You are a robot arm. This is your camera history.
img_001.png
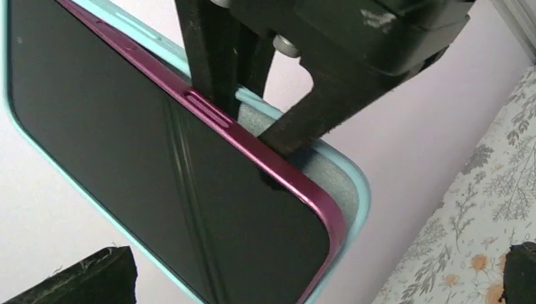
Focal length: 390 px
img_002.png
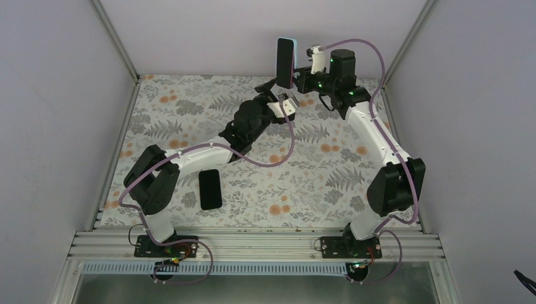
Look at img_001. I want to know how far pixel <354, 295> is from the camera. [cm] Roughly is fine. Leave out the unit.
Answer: 52
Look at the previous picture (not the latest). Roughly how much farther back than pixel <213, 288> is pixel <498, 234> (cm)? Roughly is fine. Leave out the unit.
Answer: 29
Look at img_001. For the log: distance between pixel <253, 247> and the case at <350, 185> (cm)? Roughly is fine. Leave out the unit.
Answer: 3
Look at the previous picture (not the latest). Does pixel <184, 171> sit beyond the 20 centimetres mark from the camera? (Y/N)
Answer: N.
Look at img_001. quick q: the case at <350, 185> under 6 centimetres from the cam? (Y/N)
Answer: N.
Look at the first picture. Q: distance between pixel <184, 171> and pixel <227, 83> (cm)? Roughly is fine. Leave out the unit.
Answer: 3
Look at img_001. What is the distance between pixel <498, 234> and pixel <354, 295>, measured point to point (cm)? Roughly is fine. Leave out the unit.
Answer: 20
